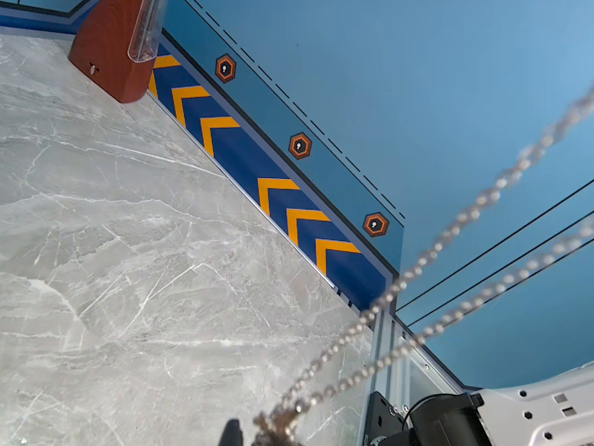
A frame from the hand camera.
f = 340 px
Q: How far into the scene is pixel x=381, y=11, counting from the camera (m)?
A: 0.551 metres, roughly.
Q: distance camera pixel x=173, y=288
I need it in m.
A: The camera is 0.373 metres from pixel x=173, y=288.
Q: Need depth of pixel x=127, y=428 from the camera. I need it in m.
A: 0.254 metres.
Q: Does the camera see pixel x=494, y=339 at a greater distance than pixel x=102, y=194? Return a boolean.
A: true
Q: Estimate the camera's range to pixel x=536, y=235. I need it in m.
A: It's roughly 0.587 metres from the lens.
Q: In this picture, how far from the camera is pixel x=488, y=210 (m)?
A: The camera is 0.594 metres from pixel x=488, y=210.
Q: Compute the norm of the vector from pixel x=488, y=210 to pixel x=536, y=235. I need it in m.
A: It comes to 0.078 metres.
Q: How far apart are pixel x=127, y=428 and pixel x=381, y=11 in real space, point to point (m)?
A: Looks like 0.603 metres.
